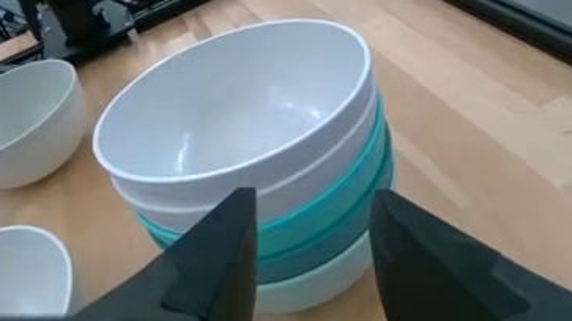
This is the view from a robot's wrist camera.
[request] lateral/vertical alignment correction for the white bowl at <2, 274>
[reply] left by 201mm and down by 164mm
[request] Give the along-axis distance from the fingertip plane to the white bowl at <2, 274>.
[reply] approximately 199mm
